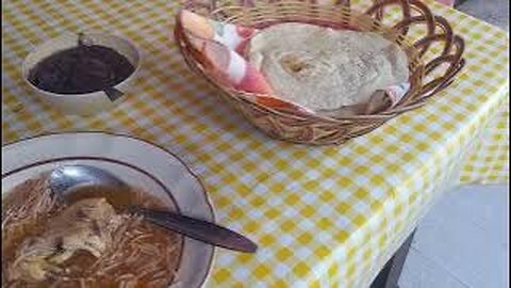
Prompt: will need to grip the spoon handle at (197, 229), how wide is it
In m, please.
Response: Probably around 0.016 meters.

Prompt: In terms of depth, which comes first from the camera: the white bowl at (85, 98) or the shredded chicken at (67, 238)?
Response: the shredded chicken

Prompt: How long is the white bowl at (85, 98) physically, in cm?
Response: It's about 12.1 centimeters long.

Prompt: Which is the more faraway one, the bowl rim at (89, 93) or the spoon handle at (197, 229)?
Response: It would be the bowl rim.

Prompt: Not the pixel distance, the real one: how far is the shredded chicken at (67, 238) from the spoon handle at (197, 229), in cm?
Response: About 11.7 centimeters, straight-line.

